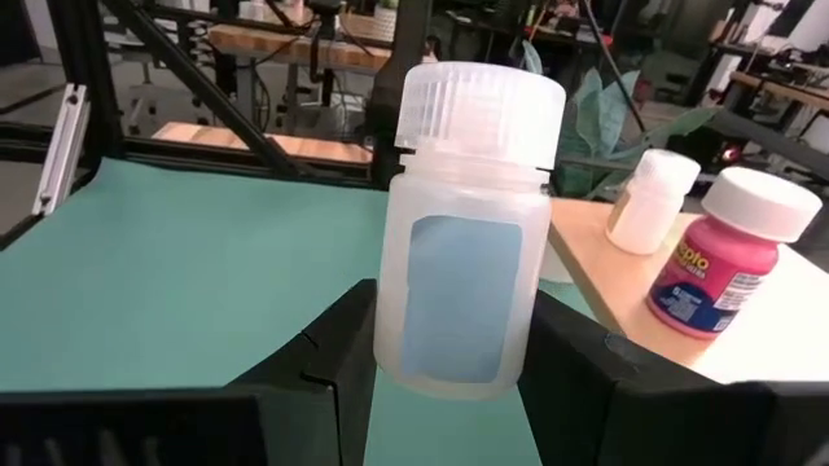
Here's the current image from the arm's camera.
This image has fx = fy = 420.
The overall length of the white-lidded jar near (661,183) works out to 6.5 cm.
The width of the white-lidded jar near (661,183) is 3.4 cm.
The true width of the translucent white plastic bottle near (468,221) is 3.1 cm.
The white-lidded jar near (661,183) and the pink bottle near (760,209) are 7.8 cm apart.
